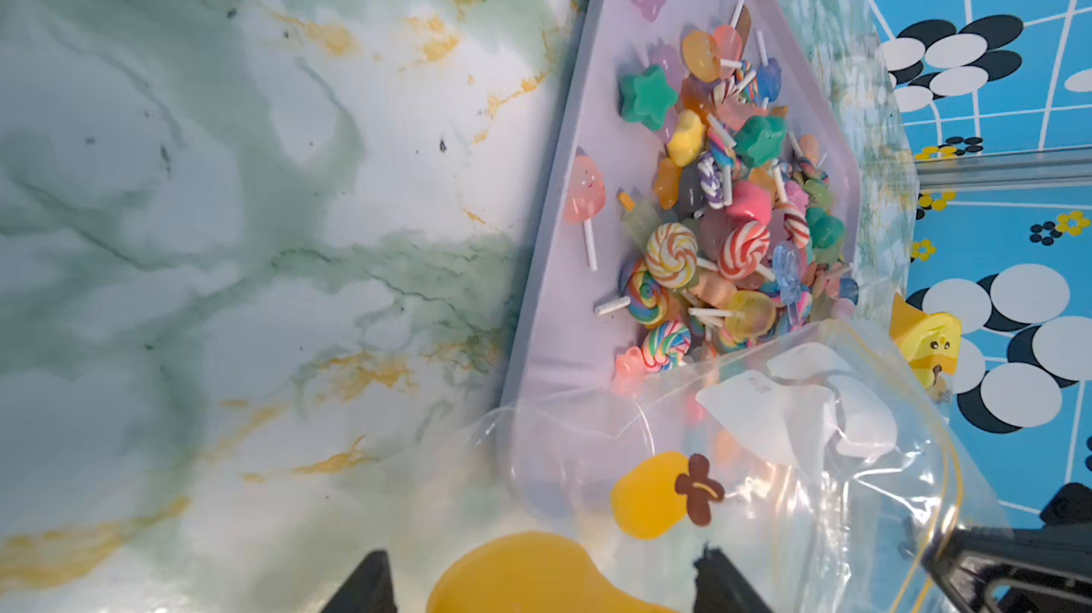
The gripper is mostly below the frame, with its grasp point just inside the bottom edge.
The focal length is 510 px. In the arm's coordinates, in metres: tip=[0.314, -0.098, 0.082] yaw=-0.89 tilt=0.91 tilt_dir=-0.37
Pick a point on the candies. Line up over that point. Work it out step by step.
Candies: at (721, 218)
Where the gripper would land: (346, 472)
Offset right in the image ≈ 0.165 m
Offset up in the image ≈ 0.072 m
Image right, in the arm's axes = (cos(yaw), sin(yaw)) = (cos(-0.89), sin(-0.89)) = (0.629, -0.777)
Image up, in the arm's axes = (-sin(yaw), cos(yaw)) = (0.777, 0.629)
Move = offset right × image right + offset up × image up = 0.165 × (0.629, -0.777) + 0.072 × (0.777, 0.629) = (0.160, -0.083) m
New position = tip + move = (0.314, -0.098) + (0.160, -0.083) = (0.474, -0.181) m
Length of the move = √(0.160² + (-0.083)²) = 0.180 m
Already lined up (within 0.02 m)? 0.180 ≥ 0.02, so no
